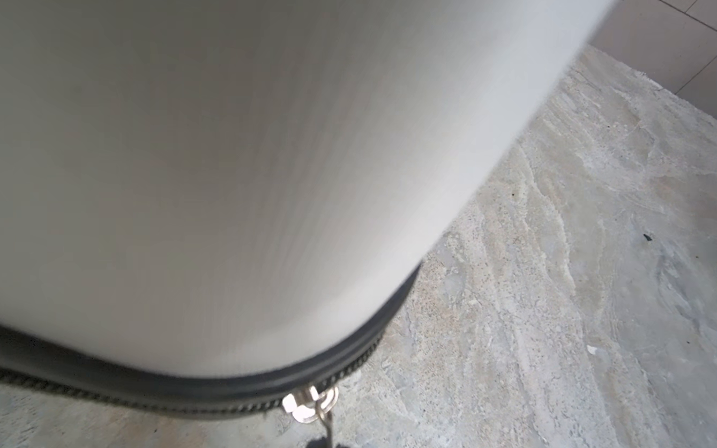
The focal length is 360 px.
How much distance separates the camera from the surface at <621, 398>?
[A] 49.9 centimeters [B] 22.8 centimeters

[B] 22.8 centimeters

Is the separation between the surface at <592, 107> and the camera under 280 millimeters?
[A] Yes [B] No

[B] No

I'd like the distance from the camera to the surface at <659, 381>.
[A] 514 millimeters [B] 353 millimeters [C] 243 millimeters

[C] 243 millimeters

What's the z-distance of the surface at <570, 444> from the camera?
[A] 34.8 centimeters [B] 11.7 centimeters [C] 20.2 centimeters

[C] 20.2 centimeters

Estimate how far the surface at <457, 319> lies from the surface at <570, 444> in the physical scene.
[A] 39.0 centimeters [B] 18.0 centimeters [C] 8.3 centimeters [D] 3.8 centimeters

[C] 8.3 centimeters

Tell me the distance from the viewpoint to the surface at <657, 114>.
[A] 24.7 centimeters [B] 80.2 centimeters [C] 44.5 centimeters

[C] 44.5 centimeters

